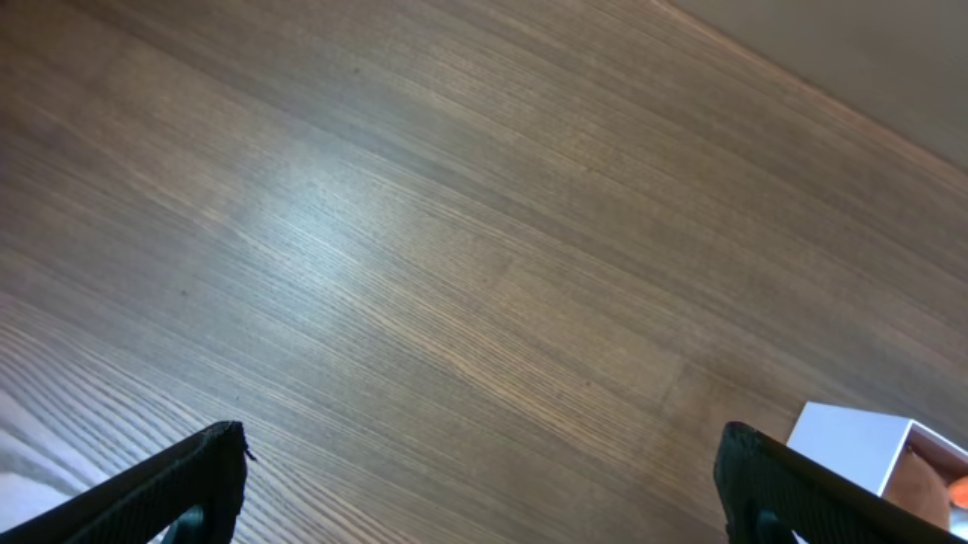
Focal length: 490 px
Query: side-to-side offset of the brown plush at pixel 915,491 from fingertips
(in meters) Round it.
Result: Right 0.27 meters.
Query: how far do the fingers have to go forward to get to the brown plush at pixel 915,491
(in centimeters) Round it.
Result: 15 centimeters.
